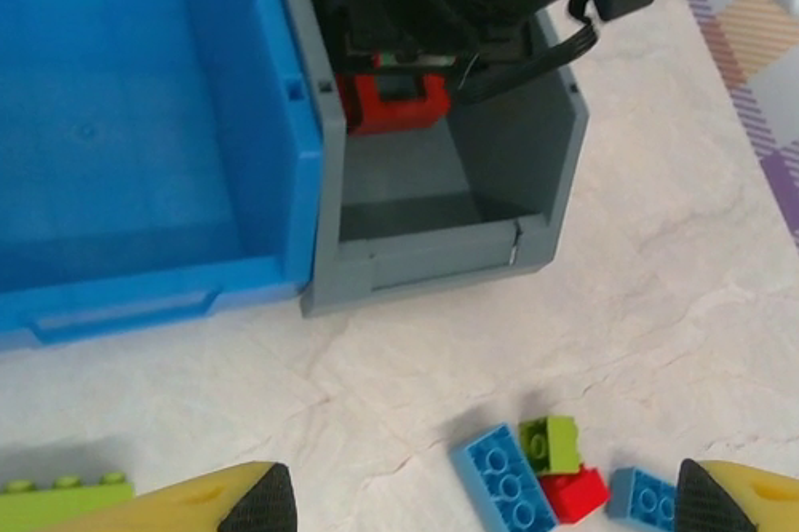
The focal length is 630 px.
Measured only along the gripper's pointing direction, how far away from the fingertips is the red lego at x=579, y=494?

Approx. 18.9 cm

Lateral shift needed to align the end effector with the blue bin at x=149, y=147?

Left by 17.7 cm

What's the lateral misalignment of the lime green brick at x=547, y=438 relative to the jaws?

Right by 3.8 cm

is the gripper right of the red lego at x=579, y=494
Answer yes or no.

No

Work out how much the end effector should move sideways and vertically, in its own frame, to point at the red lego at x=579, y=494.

Right by 5.6 cm, down by 20.1 cm

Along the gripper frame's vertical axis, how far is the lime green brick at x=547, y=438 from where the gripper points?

Down by 17.6 cm

